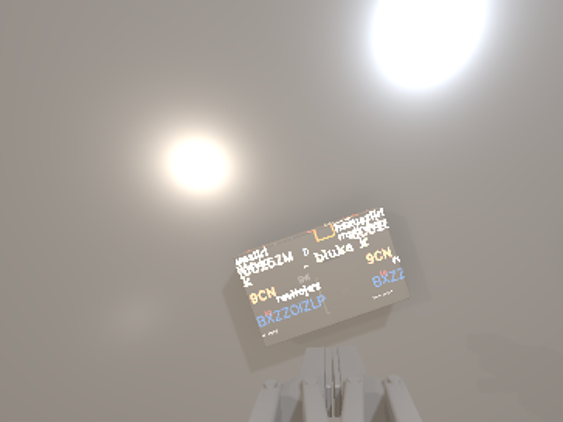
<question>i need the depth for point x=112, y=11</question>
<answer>Somewhere near 427mm.</answer>
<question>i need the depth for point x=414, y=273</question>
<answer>Somewhere near 381mm.</answer>
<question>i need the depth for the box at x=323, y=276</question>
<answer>Somewhere near 341mm.</answer>
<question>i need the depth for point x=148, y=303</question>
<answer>Somewhere near 426mm.</answer>
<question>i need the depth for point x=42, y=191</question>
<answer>Somewhere near 441mm.</answer>
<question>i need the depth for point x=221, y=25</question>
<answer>Somewhere near 410mm.</answer>
